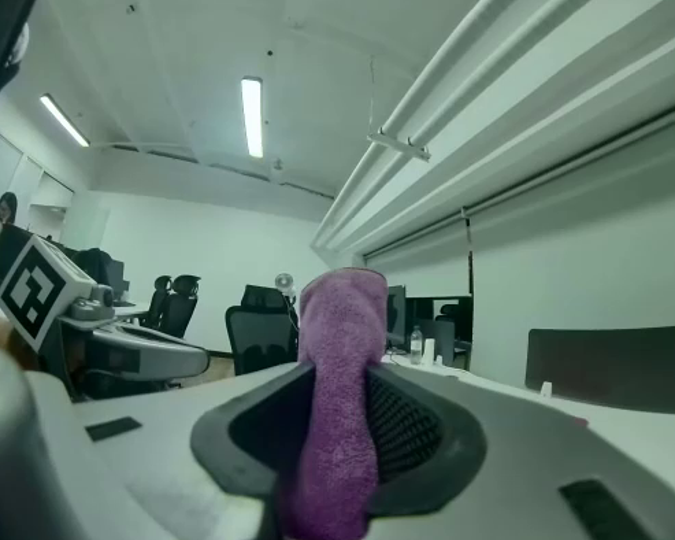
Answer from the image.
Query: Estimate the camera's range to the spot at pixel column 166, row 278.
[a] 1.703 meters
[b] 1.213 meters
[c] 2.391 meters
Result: [a] 1.703 meters
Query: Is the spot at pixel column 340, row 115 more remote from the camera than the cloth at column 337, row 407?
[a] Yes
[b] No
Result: [a] Yes
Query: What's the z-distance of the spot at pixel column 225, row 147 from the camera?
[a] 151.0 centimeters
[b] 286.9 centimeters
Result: [b] 286.9 centimeters
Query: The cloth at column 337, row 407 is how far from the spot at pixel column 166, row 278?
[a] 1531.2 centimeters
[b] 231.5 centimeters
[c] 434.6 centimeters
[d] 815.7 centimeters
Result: [b] 231.5 centimeters
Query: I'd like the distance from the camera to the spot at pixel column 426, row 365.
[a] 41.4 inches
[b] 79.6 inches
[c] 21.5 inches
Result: [a] 41.4 inches
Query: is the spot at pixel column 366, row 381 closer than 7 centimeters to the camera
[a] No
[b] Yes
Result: [a] No
